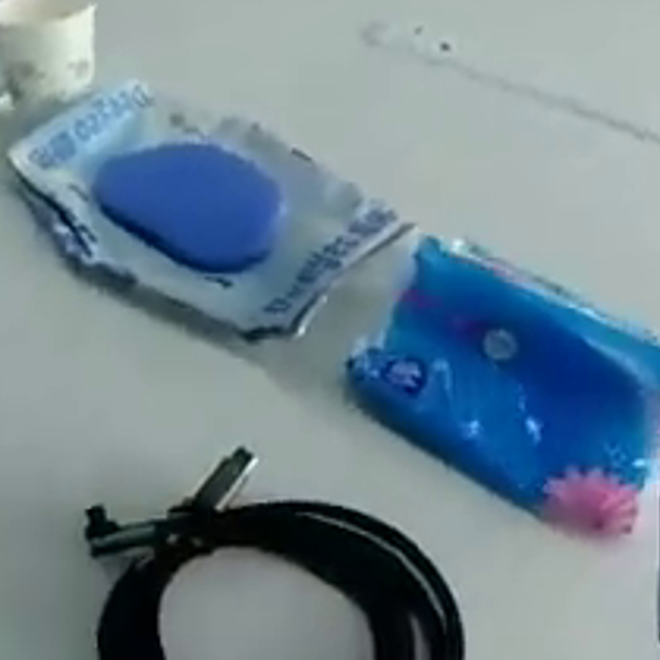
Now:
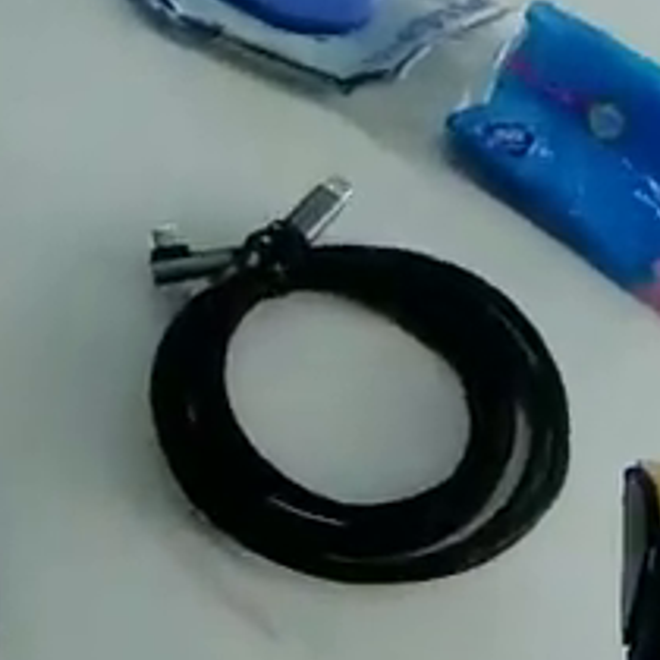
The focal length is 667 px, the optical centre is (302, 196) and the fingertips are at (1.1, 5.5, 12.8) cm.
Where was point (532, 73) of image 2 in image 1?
[427, 305]
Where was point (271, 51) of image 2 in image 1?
[180, 301]
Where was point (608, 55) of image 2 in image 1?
[498, 286]
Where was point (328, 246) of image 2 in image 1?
[238, 508]
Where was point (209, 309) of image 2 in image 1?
[140, 578]
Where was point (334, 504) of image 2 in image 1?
out of view
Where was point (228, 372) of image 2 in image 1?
[162, 628]
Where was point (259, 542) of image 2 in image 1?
out of view
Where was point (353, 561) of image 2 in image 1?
out of view
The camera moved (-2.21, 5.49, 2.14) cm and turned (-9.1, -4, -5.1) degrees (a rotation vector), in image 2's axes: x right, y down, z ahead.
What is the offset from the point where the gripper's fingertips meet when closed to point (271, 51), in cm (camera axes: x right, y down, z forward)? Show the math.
In image 1: (180, 301)
Lens distortion: small
With the camera's turn undone = (180, 301) rotated by (9.1, 4, 5.1) degrees = (225, 185)
Disparity in y = 185 - 51 = 134 px
Pixels from centre = 185 - 196 = -11 px
Depth = (focal length · move down - pixels from centre · move ahead) / disparity = (667 · 5.49 - (-11) · 2.14) / 134 = (3661.83 - (-23.54)) / 134 = 3685.37 / 134 = 27.5 cm
Right of the camera = (x - centre x) · depth / focal length = (271 - 302) · 27.5 / 667 = -1.3 cm
Down from the camera = (y - centre y) · depth / focal length = (51 - 196) · 27.5 / 667 = -6.0 cm
Offset = (right, down, depth) - fingertips = (-1.3, -6.0, 27.5) - (1.1, 5.5, 12.8) = (-2.4, -11.5, 14.7) cm
Would closing now pinch that exact spot? no
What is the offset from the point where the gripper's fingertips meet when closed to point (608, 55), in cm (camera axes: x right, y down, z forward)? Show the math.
In image 1: (498, 286)
Lens distortion: too large to triangulate
Estimated depth ≈ 22.2 cm
Right of the camera ≈ 11.2 cm
Down from the camera ≈ -5.2 cm
Offset = (right, down, depth) - fingertips = (11.2, -5.2, 22.2) - (1.1, 5.5, 12.8) = (10.1, -10.7, 9.4) cm
Would closing now pinch that exact spot? no
